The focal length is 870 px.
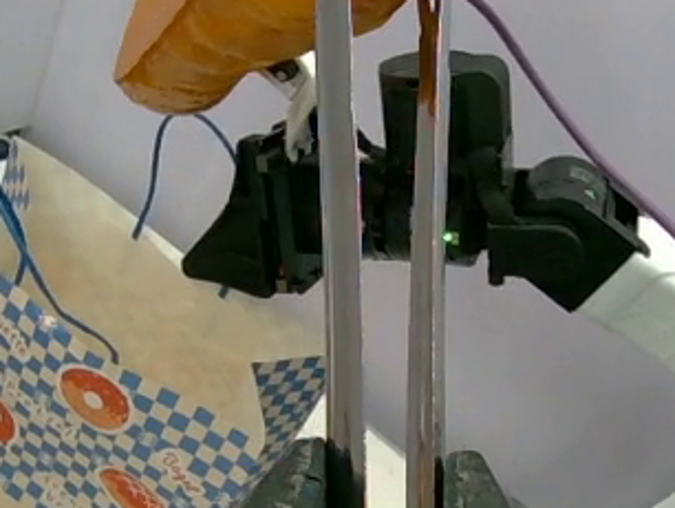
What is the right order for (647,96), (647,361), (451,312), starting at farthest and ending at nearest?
(451,312) → (647,361) → (647,96)

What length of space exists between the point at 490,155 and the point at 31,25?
28.68 inches

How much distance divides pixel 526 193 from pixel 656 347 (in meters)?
0.120

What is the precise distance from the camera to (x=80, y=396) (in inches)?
21.35

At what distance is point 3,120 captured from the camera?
1096mm

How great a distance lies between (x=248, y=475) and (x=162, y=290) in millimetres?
154

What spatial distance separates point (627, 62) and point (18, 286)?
551mm

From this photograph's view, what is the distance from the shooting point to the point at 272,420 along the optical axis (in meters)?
0.555

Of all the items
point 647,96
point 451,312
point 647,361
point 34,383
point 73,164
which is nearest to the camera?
point 34,383

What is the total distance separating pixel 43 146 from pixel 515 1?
0.629m

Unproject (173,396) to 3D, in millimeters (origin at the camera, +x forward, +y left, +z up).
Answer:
(516, 96, -85)

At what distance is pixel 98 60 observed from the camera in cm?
106.6

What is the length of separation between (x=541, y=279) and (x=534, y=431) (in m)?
0.510

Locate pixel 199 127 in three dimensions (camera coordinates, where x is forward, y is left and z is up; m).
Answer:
(1.030, 0.153, 0.140)

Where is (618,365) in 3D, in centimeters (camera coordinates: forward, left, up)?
(87.7, -29.5, -11.6)

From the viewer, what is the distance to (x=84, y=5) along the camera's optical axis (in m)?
1.048

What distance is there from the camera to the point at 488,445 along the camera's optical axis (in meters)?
0.976

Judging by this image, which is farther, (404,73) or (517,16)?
(517,16)

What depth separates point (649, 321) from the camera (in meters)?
0.487

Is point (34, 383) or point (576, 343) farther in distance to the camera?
point (576, 343)

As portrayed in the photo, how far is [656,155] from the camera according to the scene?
801 millimetres

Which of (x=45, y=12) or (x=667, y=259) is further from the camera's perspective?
(x=45, y=12)

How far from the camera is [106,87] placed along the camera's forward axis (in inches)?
42.13
